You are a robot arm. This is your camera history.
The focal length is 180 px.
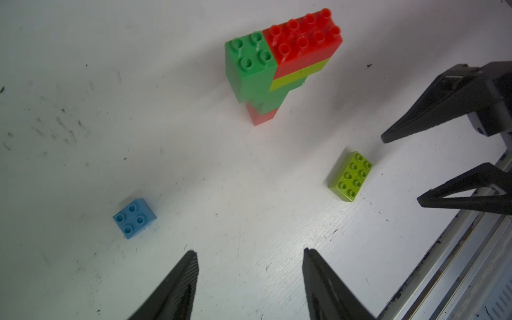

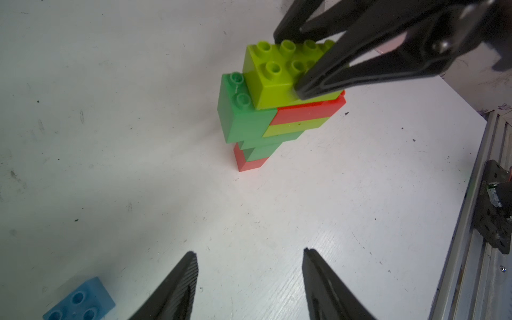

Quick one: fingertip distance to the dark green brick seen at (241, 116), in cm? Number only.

7.9

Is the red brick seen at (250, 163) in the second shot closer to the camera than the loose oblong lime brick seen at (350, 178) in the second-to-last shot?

yes

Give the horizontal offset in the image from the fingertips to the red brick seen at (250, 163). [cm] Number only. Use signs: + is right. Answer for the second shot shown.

-0.3

